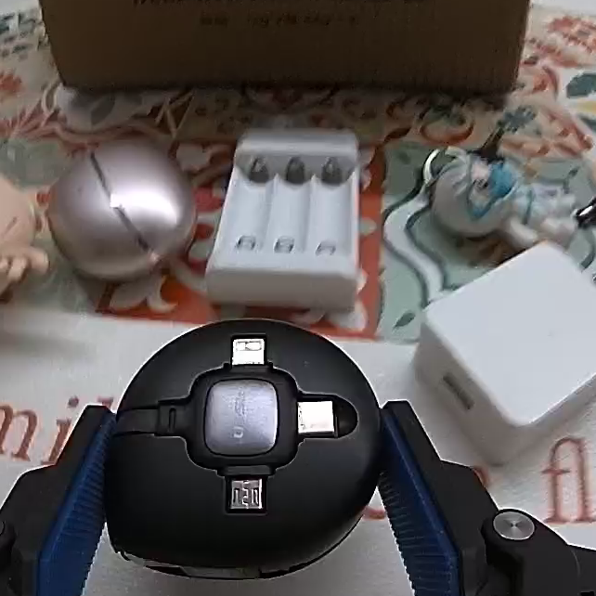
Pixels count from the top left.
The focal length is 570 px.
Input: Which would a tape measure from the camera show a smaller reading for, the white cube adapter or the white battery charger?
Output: the white cube adapter
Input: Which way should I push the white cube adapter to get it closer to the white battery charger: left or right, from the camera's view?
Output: left
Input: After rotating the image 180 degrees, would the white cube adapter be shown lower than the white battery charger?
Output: no
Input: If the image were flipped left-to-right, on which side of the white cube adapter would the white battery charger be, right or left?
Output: right
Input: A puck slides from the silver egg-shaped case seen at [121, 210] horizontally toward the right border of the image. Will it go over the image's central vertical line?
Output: yes
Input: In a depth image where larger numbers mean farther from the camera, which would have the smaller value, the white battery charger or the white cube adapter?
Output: the white cube adapter
